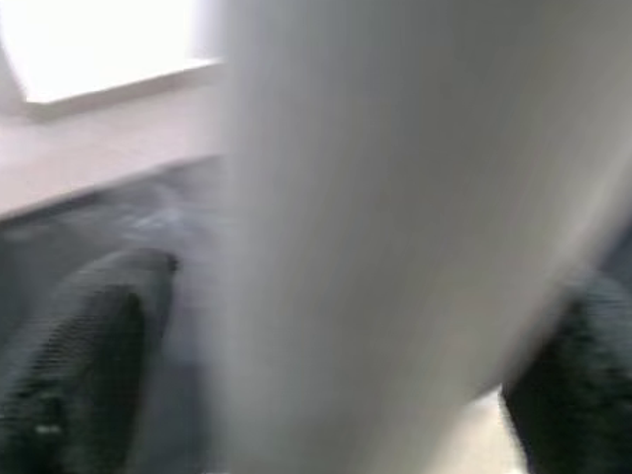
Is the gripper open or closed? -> The gripper is open.
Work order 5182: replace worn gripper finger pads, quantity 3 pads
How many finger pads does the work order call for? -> 3 pads
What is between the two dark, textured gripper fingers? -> A large, blurry grey object
I want to know how far the spot at (594, 316) is from the camera. I need it in cm. Answer in a sentence. -> The depth of the spot at (594, 316) is 6.9cm.
Give the depth of the spot at (386, 147) relative to the camera. I need it in cm. Answer in a sentence. -> The camera depth at the spot at (386, 147) is 5.0cm.
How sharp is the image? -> Blurry and out of focus
